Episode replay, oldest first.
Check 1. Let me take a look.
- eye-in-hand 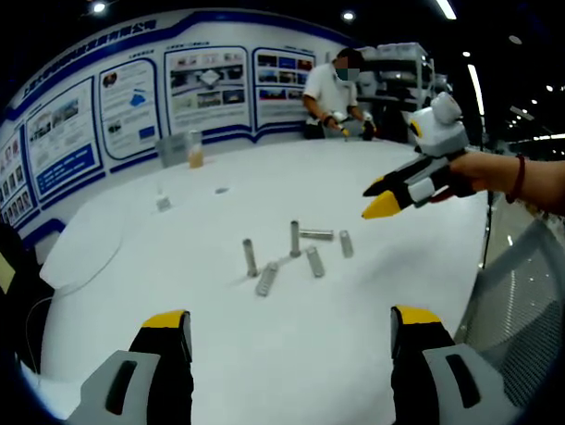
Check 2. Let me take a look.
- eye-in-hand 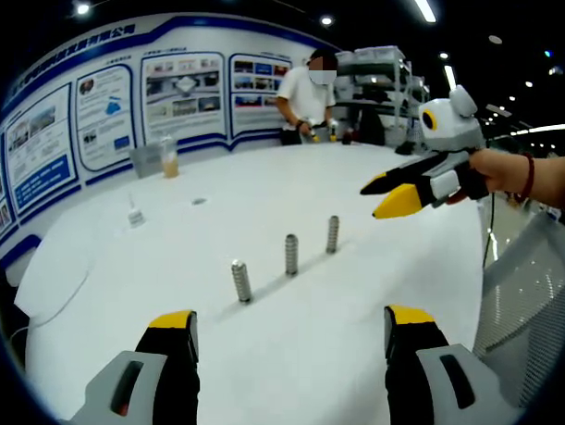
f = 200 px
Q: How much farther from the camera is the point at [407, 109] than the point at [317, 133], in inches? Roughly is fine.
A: around 29 inches
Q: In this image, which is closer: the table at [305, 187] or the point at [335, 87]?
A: the table at [305, 187]
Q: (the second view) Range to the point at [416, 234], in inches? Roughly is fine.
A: around 12 inches
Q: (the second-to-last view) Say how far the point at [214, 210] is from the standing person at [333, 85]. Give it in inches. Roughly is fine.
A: around 59 inches
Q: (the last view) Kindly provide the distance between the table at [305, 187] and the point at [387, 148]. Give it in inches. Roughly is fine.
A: around 54 inches
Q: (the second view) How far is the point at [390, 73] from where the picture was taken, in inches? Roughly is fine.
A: around 73 inches
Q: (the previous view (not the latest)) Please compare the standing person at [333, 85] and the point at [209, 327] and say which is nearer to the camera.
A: the point at [209, 327]
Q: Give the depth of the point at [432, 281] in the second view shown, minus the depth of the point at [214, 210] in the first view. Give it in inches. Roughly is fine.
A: -9 inches
